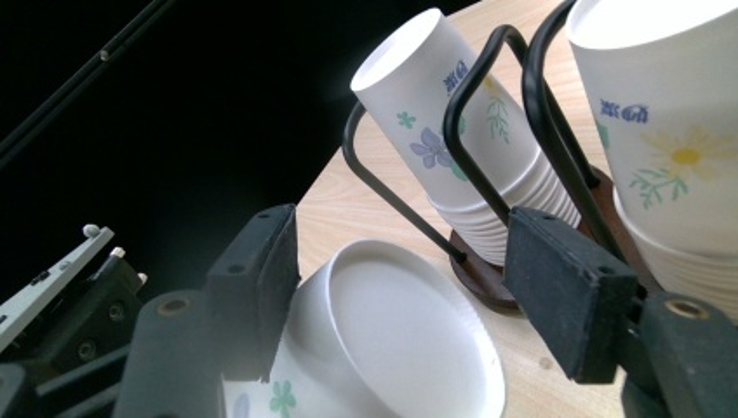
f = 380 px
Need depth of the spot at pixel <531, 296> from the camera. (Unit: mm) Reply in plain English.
The picture puts the spot at pixel <531, 296> at a depth of 90 mm.
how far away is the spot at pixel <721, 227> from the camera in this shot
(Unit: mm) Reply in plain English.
From the lens, the spot at pixel <721, 227> is about 111 mm away.
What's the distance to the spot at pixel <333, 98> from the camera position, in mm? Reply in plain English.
By my estimate, the spot at pixel <333, 98> is 1220 mm from the camera.
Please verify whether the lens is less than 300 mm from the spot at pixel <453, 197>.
yes
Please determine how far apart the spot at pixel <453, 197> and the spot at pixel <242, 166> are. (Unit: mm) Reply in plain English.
Straight-line distance, the spot at pixel <453, 197> to the spot at pixel <242, 166>: 1092 mm.
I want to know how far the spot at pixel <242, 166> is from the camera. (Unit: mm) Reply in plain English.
The distance between the lens and the spot at pixel <242, 166> is 1186 mm.
